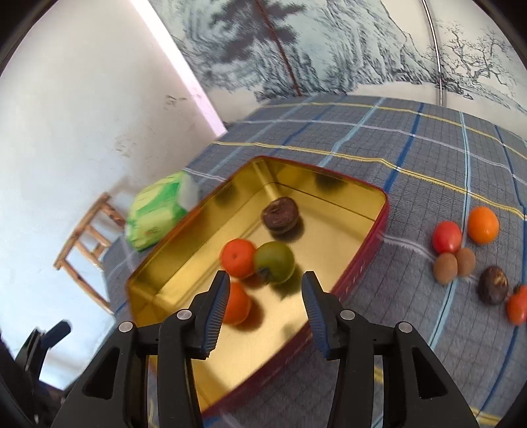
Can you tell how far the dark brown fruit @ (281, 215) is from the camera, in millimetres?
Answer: 209 mm.
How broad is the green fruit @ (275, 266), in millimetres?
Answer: Something like 35 mm.
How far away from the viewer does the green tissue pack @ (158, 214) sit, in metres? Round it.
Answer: That's 0.27 m.
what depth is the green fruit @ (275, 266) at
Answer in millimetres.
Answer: Roughly 162 mm.
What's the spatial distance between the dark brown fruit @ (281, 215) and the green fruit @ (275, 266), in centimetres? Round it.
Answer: It comes to 6 cm.
